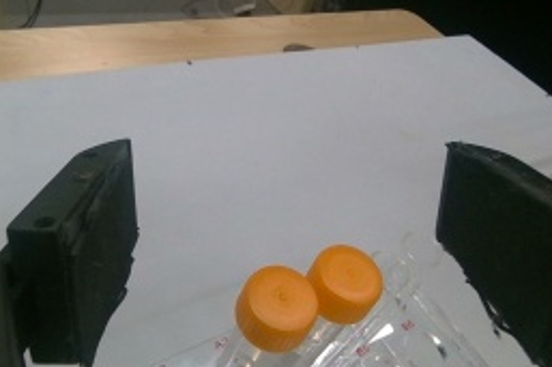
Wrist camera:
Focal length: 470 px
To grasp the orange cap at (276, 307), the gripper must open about 2 cm.
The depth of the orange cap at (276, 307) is 12 cm.
